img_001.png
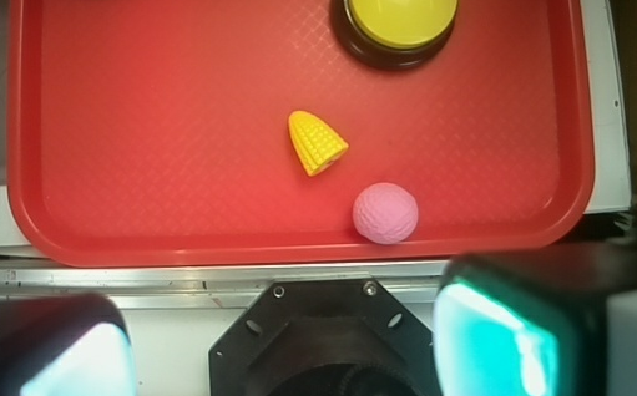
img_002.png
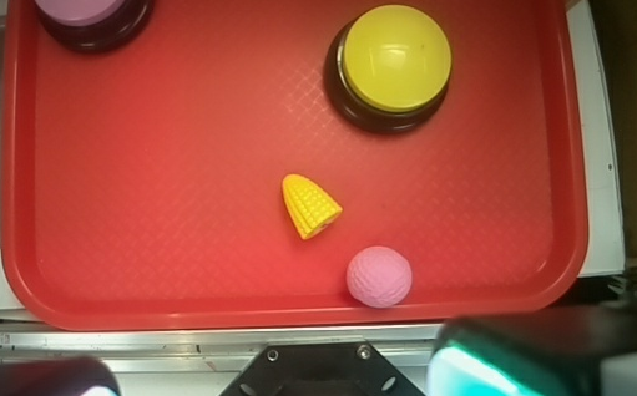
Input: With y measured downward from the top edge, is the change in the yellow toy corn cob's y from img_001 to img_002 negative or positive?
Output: Positive
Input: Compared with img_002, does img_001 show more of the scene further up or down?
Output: Down
